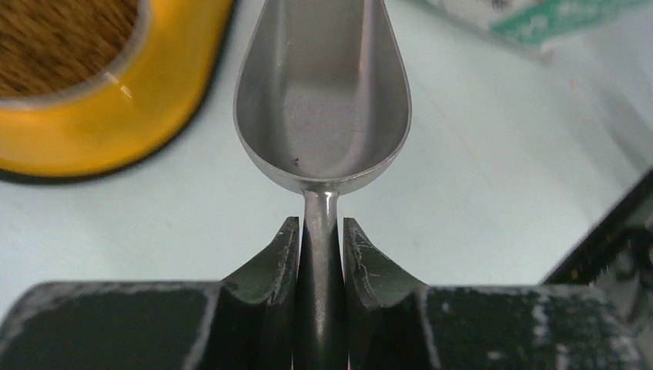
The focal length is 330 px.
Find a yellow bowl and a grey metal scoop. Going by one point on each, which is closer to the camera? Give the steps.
Yellow bowl: at (82, 135), depth ≈ 21.3 cm
Grey metal scoop: at (323, 102), depth ≈ 18.1 cm
Comparison: 18.1 < 21.3
Closer to the camera: grey metal scoop
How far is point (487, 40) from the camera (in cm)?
33.8
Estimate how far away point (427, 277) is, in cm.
27.8
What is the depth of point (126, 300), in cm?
3.3
